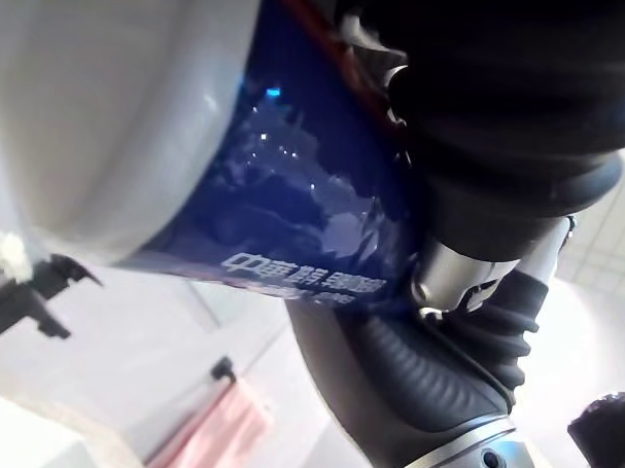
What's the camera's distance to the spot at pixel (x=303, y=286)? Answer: 2.9 inches
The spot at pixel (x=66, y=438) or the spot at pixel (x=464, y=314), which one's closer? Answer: The spot at pixel (x=464, y=314)
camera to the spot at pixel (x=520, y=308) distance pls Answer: 4.2 inches
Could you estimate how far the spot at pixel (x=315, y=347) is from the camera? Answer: 3.9 inches
